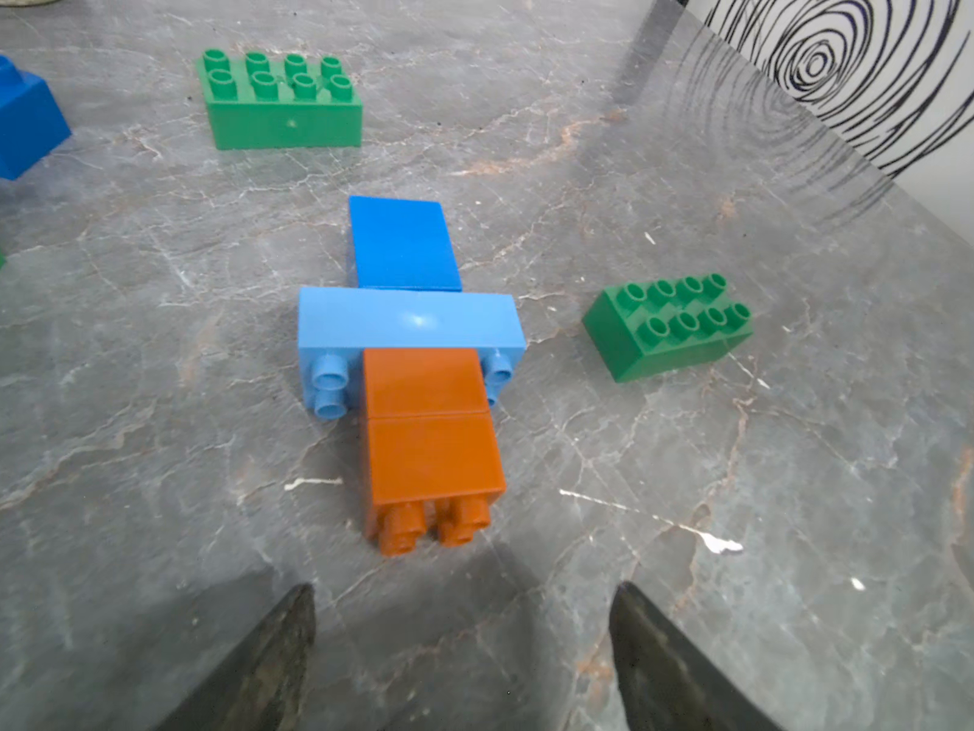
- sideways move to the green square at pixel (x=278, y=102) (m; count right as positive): -0.08
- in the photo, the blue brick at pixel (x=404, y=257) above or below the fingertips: above
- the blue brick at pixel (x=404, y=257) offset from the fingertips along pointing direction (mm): 66
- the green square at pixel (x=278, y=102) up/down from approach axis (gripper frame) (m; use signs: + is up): 0.10
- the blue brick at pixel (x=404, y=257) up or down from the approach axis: up
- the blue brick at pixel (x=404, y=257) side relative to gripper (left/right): left
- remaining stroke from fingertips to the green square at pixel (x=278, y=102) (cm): 14
